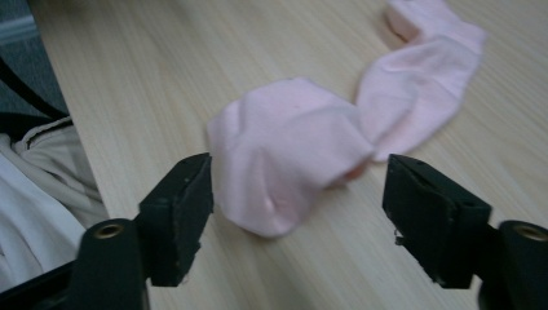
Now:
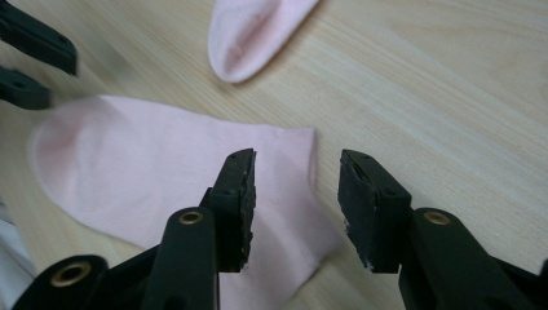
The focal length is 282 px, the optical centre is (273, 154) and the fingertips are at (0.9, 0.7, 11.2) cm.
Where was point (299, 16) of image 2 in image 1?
[435, 123]
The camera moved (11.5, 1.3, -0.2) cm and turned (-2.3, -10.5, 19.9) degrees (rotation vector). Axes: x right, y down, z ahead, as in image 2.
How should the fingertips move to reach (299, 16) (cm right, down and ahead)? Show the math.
Match in image 1: (435, 123)
Lens distortion: small
With the camera's turn undone = (435, 123) rotated by (2.3, 10.5, -19.9) degrees = (487, 36)
Parallax in x = 487 - 299 = 188 px
Pixels from centre = 487 - 273 = 214 px
Depth = (focal length · move right - pixels from centre · move ahead) / parallax = (282 · 11.5 - 214 · (-0.2)) / 188 = (3243 - (-42.8)) / 188 = 3285.8 / 188 = 17.5 cm
Right of the camera = (x - centre x) · depth / focal length = (299 - 273) · 17.5 / 282 = 1.6 cm
Down from the camera = (y - centre y) · depth / focal length = (16 - 154) · 17.5 / 282 = -8.6 cm
Offset = (right, down, depth) - fingertips = (1.6, -8.6, 17.5) - (0.9, 0.7, 11.2) = (0.7, -9.3, 6.3) cm
Would closing now pinch that exact spot? no
